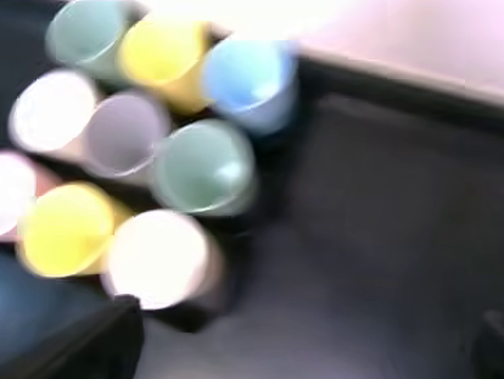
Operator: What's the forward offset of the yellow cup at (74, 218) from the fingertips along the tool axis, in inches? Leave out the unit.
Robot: 8.2
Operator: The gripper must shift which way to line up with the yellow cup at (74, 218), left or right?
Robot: left
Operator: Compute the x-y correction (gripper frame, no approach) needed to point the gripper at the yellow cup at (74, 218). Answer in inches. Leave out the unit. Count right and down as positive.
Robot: (-7.9, 4.2)
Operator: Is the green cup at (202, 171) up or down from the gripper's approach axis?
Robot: down
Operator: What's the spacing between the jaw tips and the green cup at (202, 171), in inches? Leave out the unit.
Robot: 10.4
